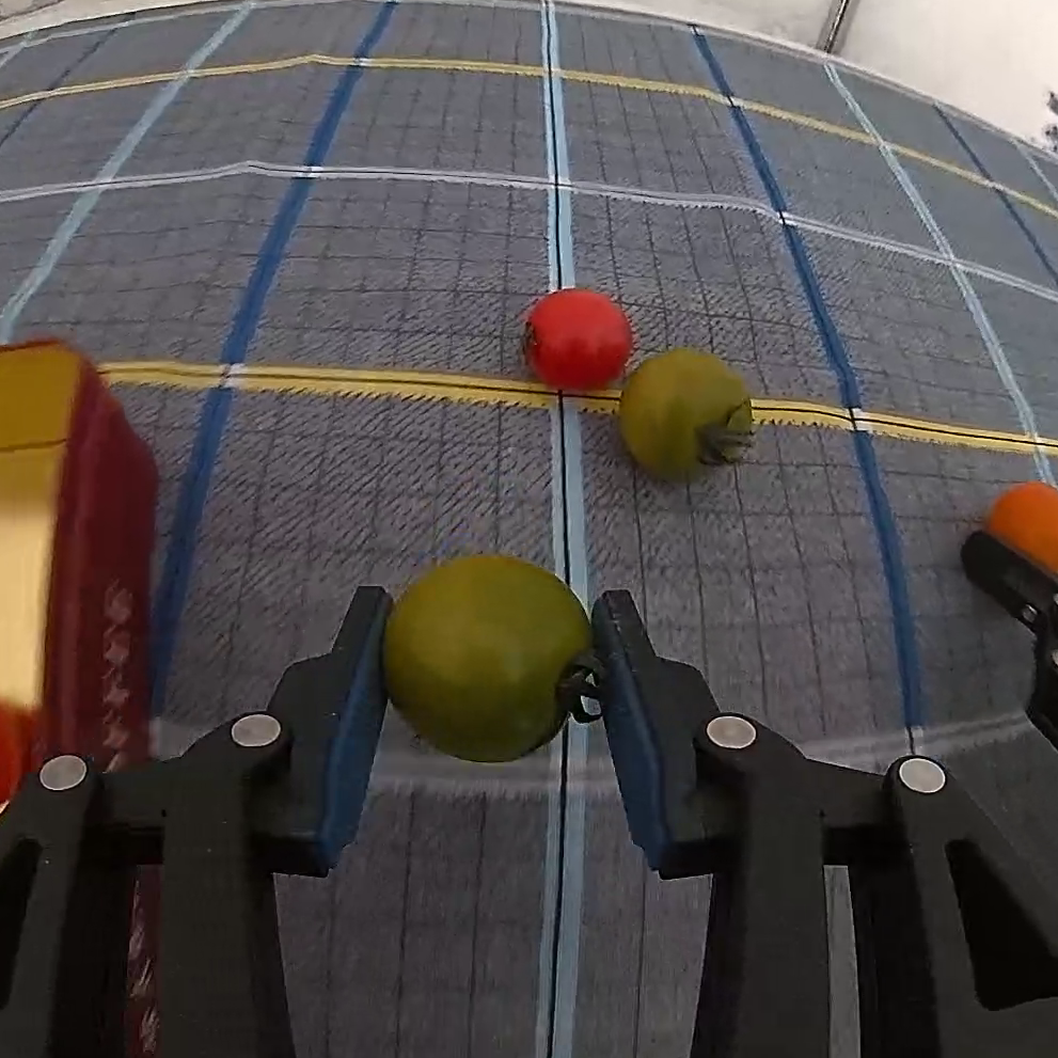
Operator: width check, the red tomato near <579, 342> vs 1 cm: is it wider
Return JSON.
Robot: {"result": true}
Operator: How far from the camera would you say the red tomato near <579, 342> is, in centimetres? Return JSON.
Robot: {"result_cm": 17.9}
